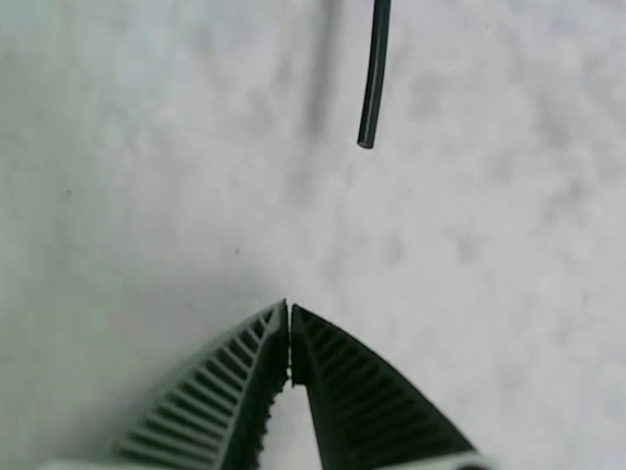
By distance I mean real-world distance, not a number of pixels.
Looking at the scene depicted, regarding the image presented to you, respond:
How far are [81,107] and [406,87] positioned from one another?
9.0 cm

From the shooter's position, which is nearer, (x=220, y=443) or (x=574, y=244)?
(x=220, y=443)

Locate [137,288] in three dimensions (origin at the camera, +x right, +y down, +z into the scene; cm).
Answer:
(-4.8, 1.5, 13.7)

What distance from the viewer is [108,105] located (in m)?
0.14

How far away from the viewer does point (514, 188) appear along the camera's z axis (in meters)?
0.14

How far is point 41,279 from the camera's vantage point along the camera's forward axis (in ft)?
0.44

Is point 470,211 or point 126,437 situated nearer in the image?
point 126,437

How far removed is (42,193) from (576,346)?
151 mm

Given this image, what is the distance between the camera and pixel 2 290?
0.440ft

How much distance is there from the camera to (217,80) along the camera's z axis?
13.6cm

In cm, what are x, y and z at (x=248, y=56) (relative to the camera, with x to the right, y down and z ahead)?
(-1.8, -5.0, 13.7)

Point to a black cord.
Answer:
[373, 59]

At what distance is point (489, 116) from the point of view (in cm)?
14.0

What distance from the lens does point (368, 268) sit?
0.445 feet

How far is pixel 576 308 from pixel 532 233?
0.02 m

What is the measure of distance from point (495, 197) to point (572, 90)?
0.04 metres

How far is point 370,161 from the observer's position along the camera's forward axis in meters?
0.14
